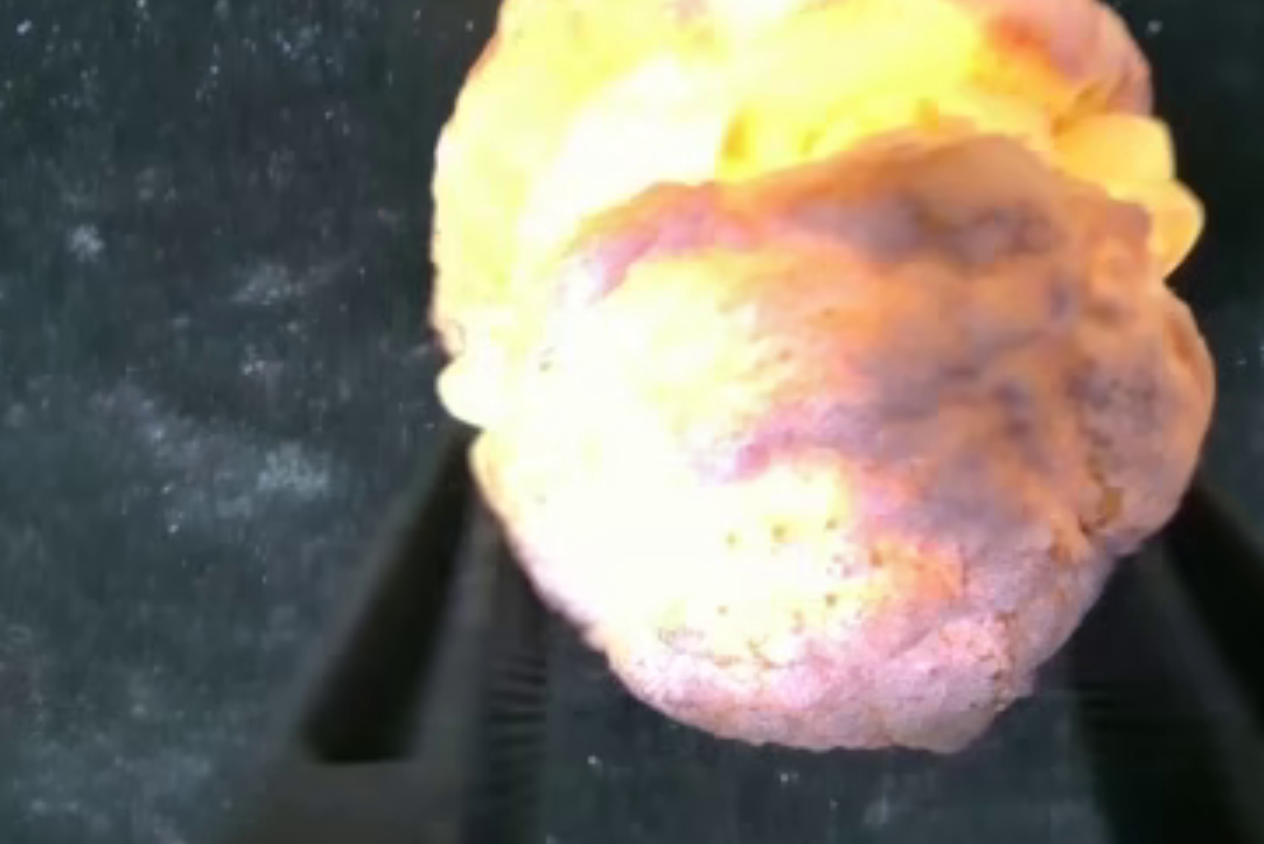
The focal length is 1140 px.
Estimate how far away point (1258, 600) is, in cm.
8.6
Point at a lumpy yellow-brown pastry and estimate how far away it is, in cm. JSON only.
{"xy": [828, 376], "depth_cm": 7.2}
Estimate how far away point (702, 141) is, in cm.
8.3
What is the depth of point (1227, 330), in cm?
13.4
